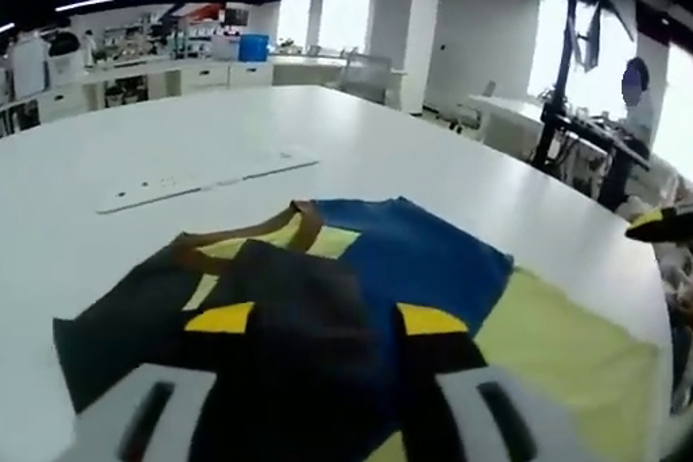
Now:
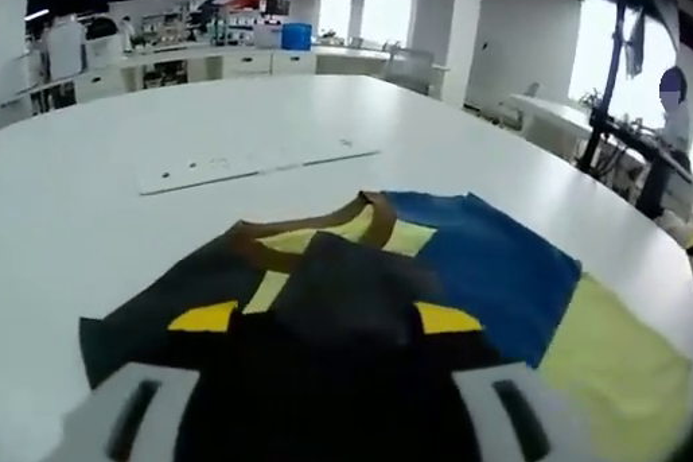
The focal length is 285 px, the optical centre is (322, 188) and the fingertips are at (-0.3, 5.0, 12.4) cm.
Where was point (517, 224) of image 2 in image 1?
[445, 223]
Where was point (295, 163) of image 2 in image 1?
[236, 178]
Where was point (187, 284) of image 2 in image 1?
[140, 288]
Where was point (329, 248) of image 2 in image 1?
[257, 254]
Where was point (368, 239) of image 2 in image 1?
[294, 244]
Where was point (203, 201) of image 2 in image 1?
[153, 216]
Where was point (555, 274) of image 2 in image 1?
[482, 269]
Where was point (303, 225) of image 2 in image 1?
[236, 234]
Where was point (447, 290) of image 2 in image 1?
[364, 292]
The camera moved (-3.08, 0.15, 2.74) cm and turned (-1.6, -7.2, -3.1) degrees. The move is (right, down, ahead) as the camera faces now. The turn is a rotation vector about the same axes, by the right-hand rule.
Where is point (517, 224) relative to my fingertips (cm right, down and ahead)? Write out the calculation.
Match in image 1: (445, 223)
Lens distortion: too large to triangulate
Estimated depth: about 22.7 cm
Right of the camera: about 18.8 cm
Down from the camera: about 3.4 cm
From the fingertips = (right, down, depth) - fingertips = (18.8, 3.4, 22.7) - (-0.3, 5.0, 12.4) = (19.1, -1.6, 10.3) cm
Between the fingers? no
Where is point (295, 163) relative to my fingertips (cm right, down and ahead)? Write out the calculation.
Match in image 1: (236, 178)
Lens distortion: too large to triangulate
Estimated depth: about 31.8 cm
Right of the camera = (x - centre x) * depth / focal length = (295 - 322) * 31.8 / 285 = -3.0 cm
Down from the camera = (y - centre y) * depth / focal length = (163 - 188) * 31.8 / 285 = -2.8 cm
From the fingertips = (right, down, depth) - fingertips = (-3.0, -2.8, 31.8) - (-0.3, 5.0, 12.4) = (-2.7, -7.8, 19.4) cm
Between the fingers? no
